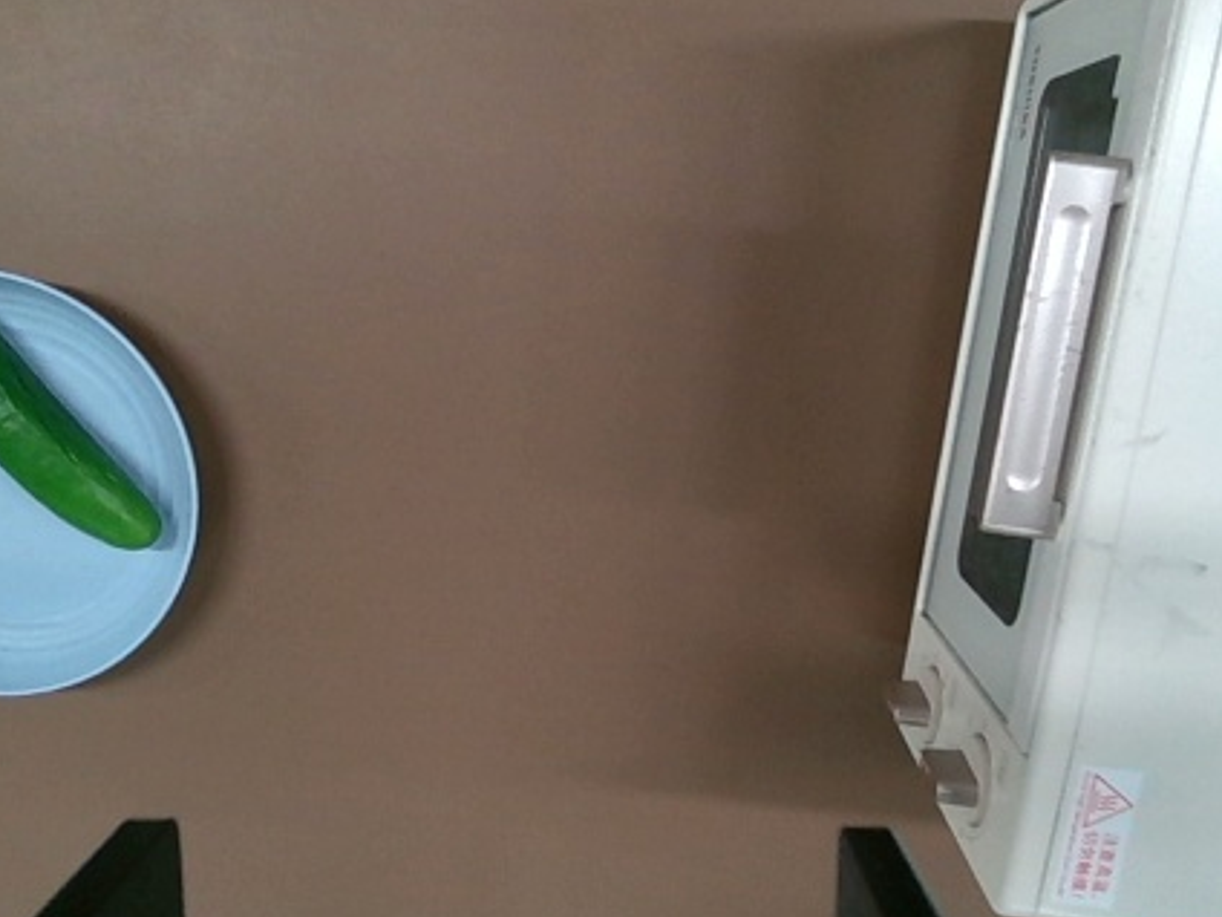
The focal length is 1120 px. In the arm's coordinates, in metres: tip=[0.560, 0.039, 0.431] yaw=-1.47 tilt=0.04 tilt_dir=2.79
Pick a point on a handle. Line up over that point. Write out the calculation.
Handle: pixel (1085, 185)
Spot straight below the gripper: (602, 409)
Offset right in the picture: about 0.169 m
Offset up in the picture: about 0.099 m
Picture right, in the arm's axes = (cos(yaw), sin(yaw)) = (cos(-1.47), sin(-1.47)) = (0.101, -0.995)
Picture up, in the arm's axes = (-sin(yaw), cos(yaw)) = (0.995, 0.101)
Move = offset right * picture right + offset up * picture up = 0.169 * (0.101, -0.995) + 0.099 * (0.995, 0.101) = (0.116, -0.158) m
Goal = tip + move = (0.560, 0.039) + (0.116, -0.158) = (0.676, -0.119) m
Distance to move = sqrt(0.116^2 + (-0.158)^2) = 0.196 m
Lined up before the move (within 0.02 m)? 0.196 >= 0.02, so no
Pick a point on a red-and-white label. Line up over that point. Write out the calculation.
Red-and-white label: pixel (1111, 791)
Spot straight below the gripper: (602, 409)
Offset right in the picture: about 0.185 m
Offset up in the picture: about -0.113 m
Picture right, in the arm's axes = (cos(yaw), sin(yaw)) = (cos(-1.47), sin(-1.47)) = (0.101, -0.995)
Picture up, in the arm's axes = (-sin(yaw), cos(yaw)) = (0.995, 0.101)
Move = offset right * picture right + offset up * picture up = 0.185 * (0.101, -0.995) + (-0.113) * (0.995, 0.101) = (-0.094, -0.195) m
Goal = tip + move = (0.560, 0.039) + (-0.094, -0.195) = (0.466, -0.156) m
Distance to move = sqrt((-0.094)^2 + (-0.195)^2) = 0.216 m
Lined up before the move (within 0.02 m)? 0.216 >= 0.02, so no
